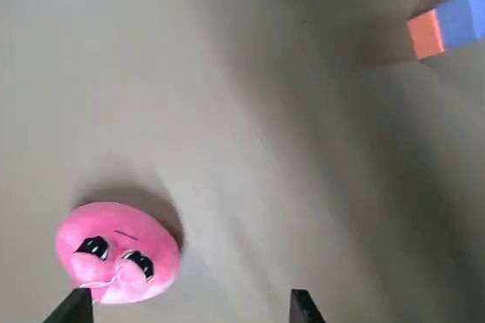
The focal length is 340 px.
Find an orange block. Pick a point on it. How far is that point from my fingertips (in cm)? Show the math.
Where the fingertips would meet: at (193, 294), depth ≈ 15.6 cm
Orange block: at (424, 27), depth ≈ 49.0 cm
Forward = object depth - fingertip depth = 49.0 - 15.6 = 33.4 cm
Right of the fingertips ≈ 32.1 cm
Down from the fingertips ≈ -28.4 cm
Distance = √(forward² + right² + down²) = √(33.4² + 32.1² + (-28.4)²) = 54.3 cm
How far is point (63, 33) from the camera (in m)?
0.529
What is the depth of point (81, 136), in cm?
56.2
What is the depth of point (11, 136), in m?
0.566
